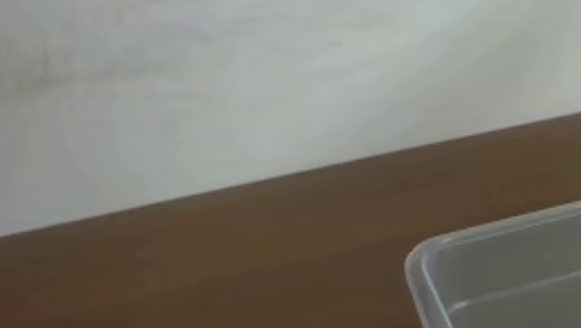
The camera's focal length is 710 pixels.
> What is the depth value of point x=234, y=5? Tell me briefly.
Roughly 0.589 metres.
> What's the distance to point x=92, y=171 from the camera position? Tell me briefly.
I'd estimate 0.632 metres.
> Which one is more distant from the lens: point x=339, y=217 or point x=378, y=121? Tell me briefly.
Point x=378, y=121, by depth.
